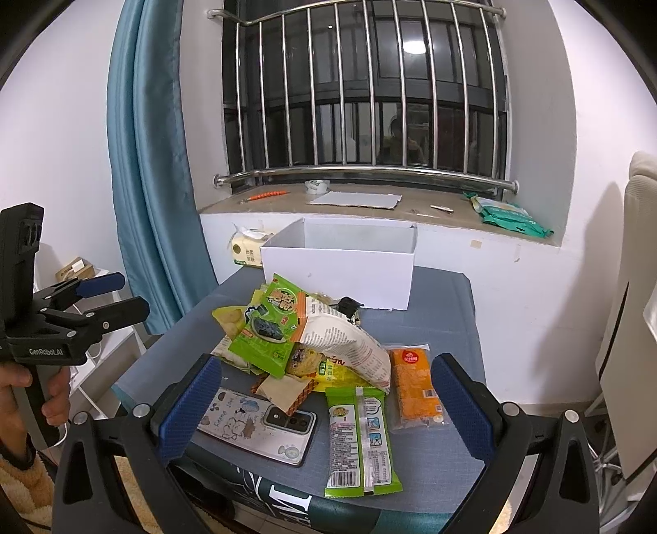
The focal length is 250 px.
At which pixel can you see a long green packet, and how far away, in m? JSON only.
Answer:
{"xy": [359, 436], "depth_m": 0.242}

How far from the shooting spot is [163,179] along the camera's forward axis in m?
0.611

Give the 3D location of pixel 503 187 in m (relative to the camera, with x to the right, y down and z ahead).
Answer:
(0.719, -0.384, 0.768)

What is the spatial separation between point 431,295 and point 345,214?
11.80 inches

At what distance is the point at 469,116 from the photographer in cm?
74.2

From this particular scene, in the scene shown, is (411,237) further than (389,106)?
No

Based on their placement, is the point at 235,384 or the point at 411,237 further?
the point at 411,237

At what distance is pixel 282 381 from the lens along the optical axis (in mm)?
304

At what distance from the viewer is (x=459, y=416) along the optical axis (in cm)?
7.6

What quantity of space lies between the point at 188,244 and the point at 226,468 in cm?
72.9

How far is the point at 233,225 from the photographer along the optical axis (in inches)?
30.00

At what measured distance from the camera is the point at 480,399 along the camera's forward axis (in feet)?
0.226

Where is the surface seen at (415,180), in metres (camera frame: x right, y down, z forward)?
(0.413, -0.459, 1.012)

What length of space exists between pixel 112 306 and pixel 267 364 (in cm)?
21.1

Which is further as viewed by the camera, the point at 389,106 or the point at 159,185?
the point at 389,106

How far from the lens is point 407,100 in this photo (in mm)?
788

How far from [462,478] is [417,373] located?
163 mm

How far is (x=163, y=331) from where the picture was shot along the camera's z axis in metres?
1.025

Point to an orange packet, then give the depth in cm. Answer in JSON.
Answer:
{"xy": [413, 384], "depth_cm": 29.9}
